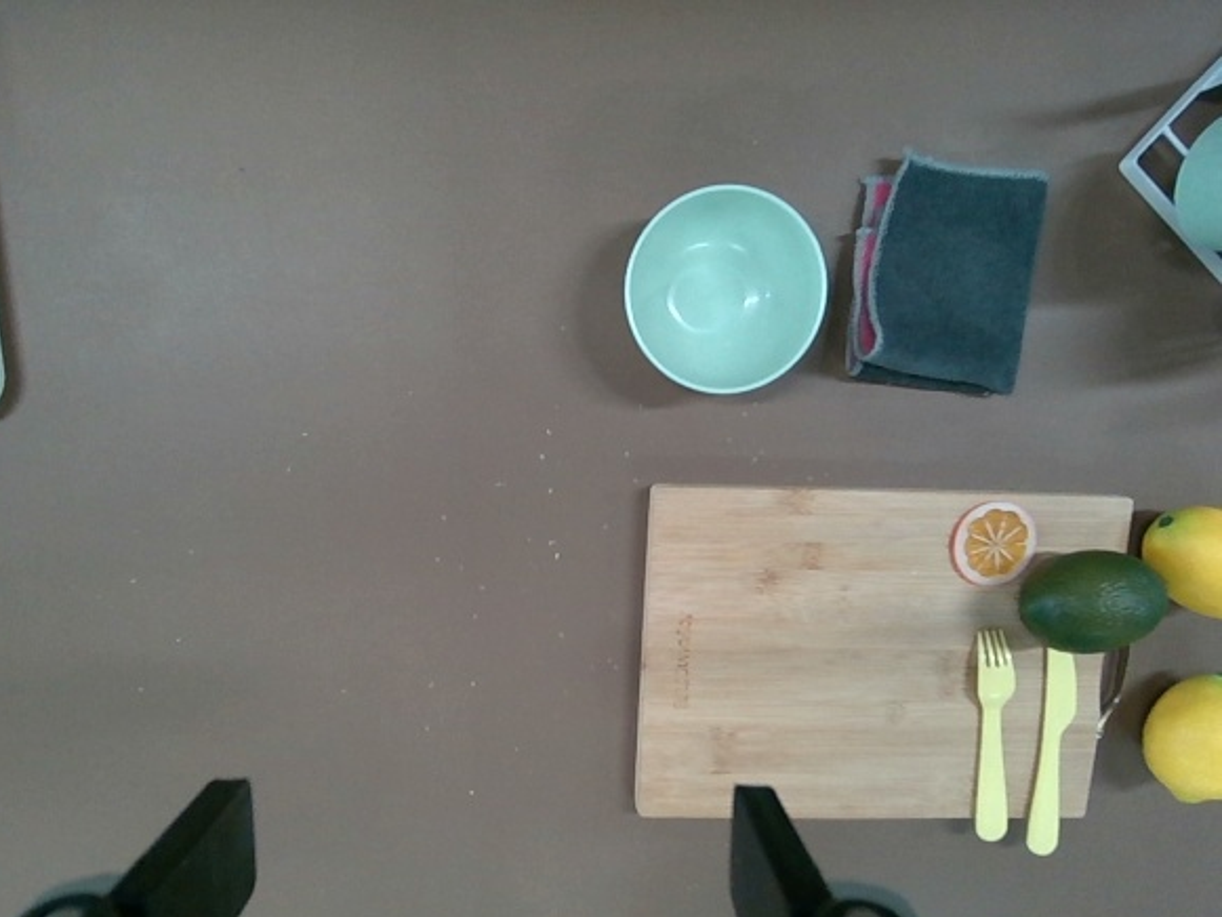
1. Which is more compact in actual size, the orange slice or the green bowl at pixel (x=724, y=282)?
the orange slice
2. which direction does the avocado need to be dragged to reach the wooden board at pixel (x=812, y=619), right or left?
left
3. Right or left? Which way must the orange slice be moved for it to appear horizontally centred in the photo?
left
4. Given that the green bowl at pixel (x=724, y=282) won't move, must the avocado go left or right to reach it?
left
